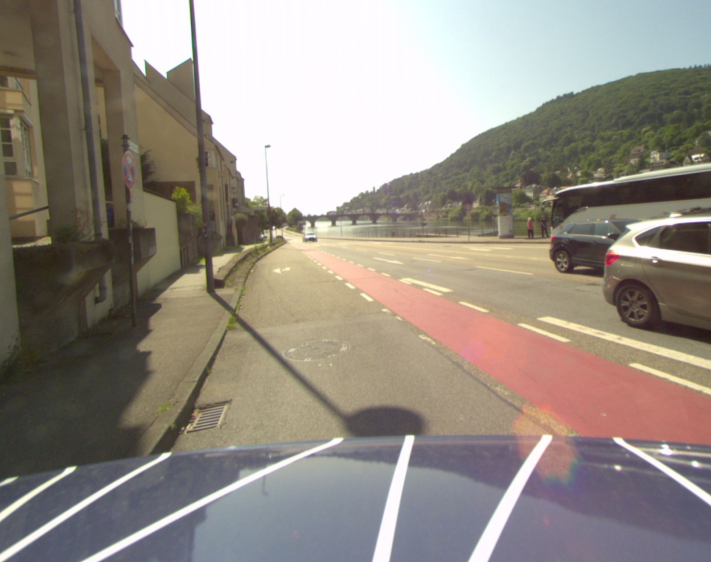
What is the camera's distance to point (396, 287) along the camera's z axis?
11041 mm

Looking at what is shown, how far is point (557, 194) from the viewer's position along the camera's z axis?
71.2 ft

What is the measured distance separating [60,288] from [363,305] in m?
5.13

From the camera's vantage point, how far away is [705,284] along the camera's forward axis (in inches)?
161

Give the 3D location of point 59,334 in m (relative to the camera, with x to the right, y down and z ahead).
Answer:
(-3.98, 0.69, 6.34)

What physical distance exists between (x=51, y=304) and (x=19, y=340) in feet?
1.53

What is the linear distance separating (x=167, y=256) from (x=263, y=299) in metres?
6.69

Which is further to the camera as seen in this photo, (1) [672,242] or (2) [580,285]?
(2) [580,285]

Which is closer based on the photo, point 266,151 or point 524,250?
point 524,250

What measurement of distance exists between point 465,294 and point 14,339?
25.2ft

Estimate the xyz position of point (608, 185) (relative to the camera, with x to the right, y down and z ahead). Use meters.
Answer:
(12.86, -4.74, 18.52)

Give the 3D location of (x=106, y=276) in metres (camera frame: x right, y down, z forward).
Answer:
(-3.58, -0.12, 6.58)

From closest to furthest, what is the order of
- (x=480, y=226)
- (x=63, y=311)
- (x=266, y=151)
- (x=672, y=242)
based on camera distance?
(x=672, y=242), (x=63, y=311), (x=480, y=226), (x=266, y=151)

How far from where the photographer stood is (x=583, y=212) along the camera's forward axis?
789 inches

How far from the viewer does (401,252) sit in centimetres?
2523

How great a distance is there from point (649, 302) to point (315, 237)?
56.8 m

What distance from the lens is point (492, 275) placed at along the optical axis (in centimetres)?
1221

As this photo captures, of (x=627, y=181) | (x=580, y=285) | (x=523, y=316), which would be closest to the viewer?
(x=523, y=316)

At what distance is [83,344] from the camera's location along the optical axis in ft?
23.0

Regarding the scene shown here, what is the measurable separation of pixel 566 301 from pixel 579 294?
0.84 m

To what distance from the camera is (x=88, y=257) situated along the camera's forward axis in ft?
19.8

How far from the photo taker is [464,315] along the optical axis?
7.36 meters

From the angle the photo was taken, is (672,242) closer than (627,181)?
Yes
